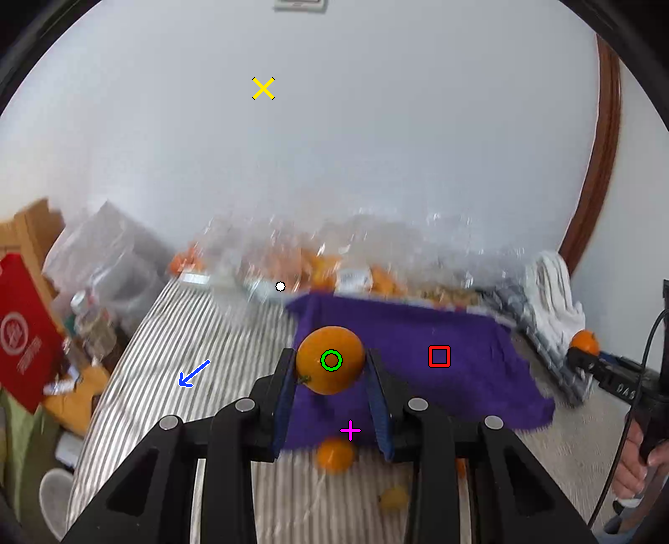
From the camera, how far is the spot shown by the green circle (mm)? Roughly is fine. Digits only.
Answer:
105
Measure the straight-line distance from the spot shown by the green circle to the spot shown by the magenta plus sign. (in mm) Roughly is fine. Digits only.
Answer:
138
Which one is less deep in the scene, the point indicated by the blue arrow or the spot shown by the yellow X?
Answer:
point indicated by the blue arrow
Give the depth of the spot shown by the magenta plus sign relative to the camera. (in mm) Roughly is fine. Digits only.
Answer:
203
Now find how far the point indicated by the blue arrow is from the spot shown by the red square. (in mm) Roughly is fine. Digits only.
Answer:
343
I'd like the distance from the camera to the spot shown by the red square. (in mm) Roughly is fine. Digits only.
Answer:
341
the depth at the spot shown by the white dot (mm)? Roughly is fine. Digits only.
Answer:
369
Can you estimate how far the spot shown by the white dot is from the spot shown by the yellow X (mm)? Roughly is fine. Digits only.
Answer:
329
